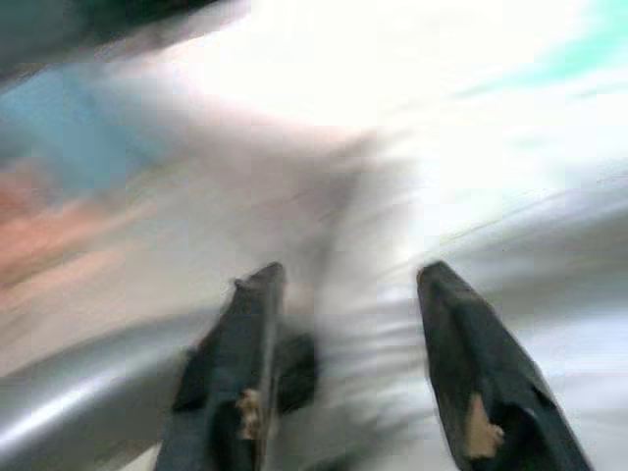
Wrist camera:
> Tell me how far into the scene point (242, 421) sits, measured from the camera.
Looks like 6.4 centimetres.
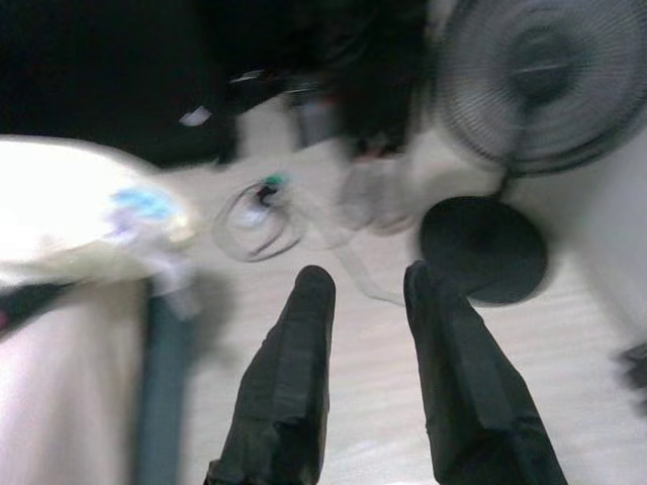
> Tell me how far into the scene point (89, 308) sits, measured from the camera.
Looks like 48.1 centimetres.
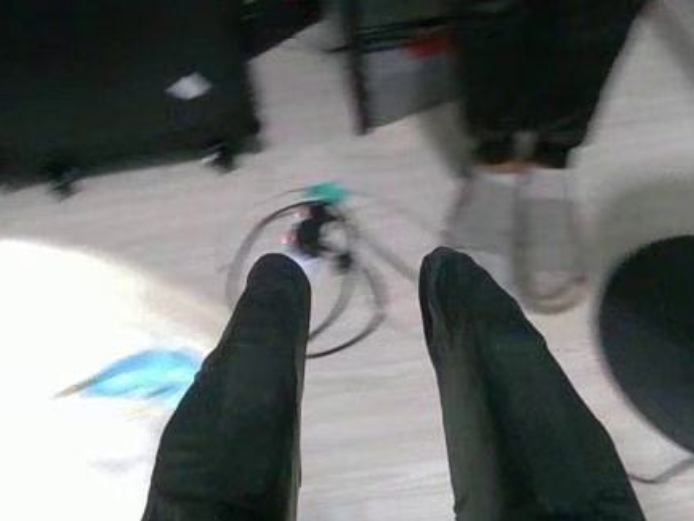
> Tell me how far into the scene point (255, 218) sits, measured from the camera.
Looks like 110.2 centimetres.
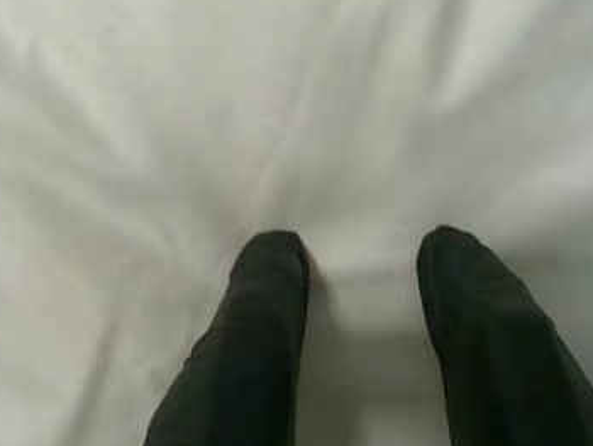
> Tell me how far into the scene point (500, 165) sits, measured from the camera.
Looks like 10.1 centimetres.
